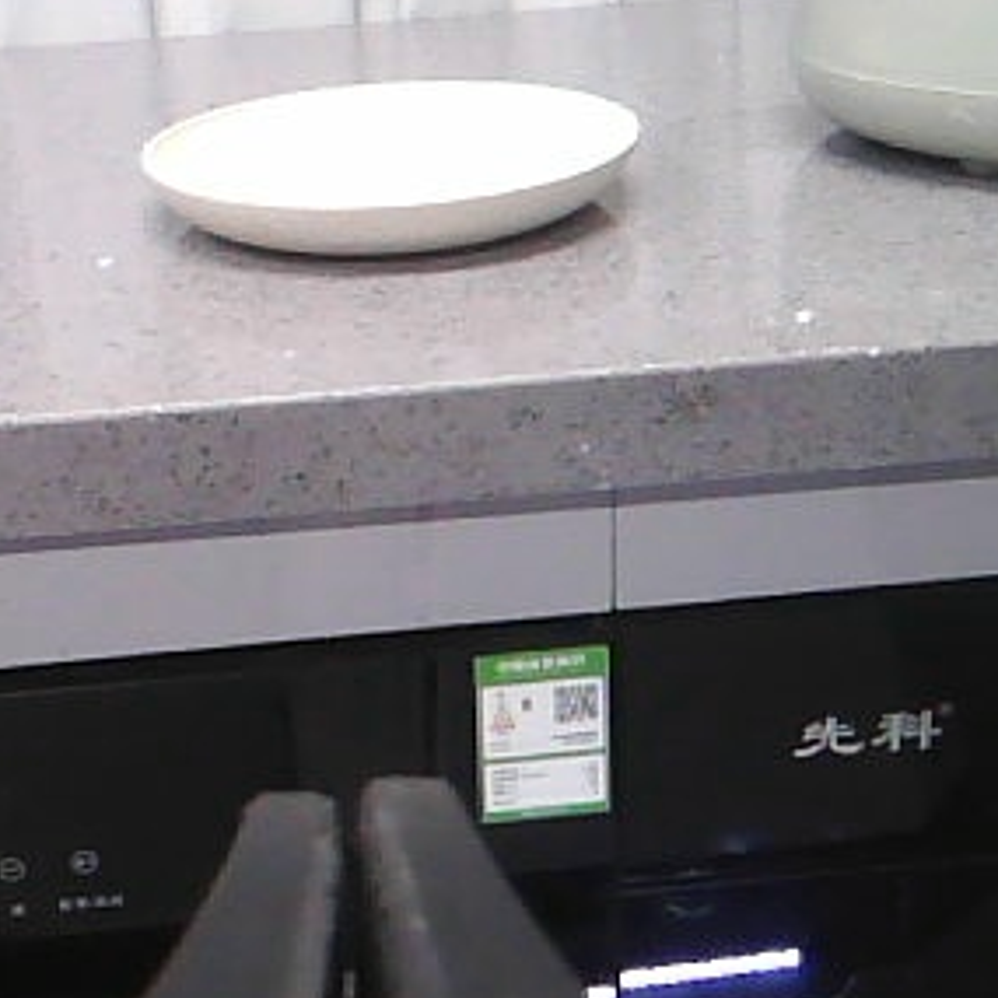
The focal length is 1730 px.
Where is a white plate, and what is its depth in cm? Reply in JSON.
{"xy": [369, 166], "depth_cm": 73.4}
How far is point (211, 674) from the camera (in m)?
0.56
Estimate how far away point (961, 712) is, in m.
0.59
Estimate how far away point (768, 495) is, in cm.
54.4
